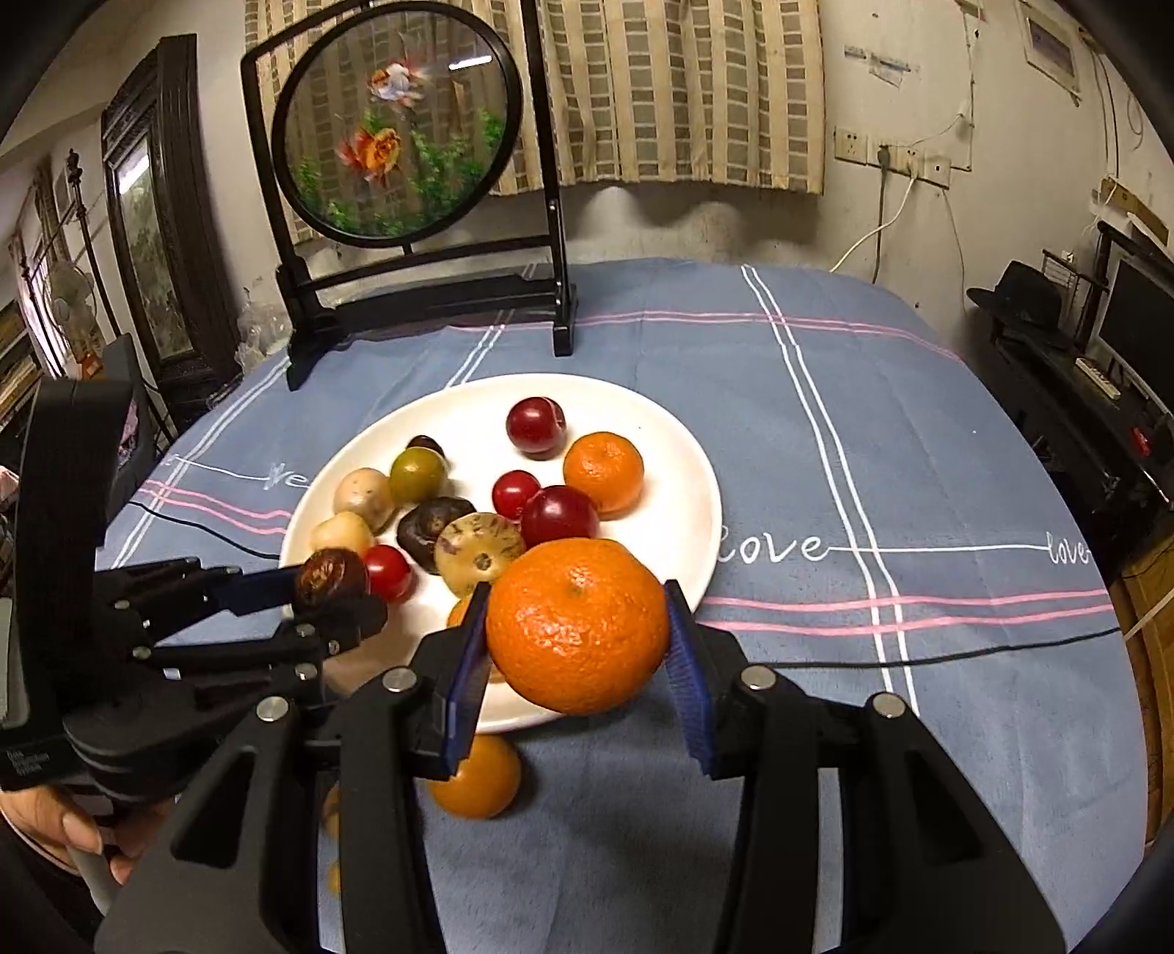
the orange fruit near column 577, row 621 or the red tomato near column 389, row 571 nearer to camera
The orange fruit.
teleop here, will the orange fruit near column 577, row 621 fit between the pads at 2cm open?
No.
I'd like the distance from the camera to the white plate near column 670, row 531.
24cm.
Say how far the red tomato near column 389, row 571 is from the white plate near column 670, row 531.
15cm.
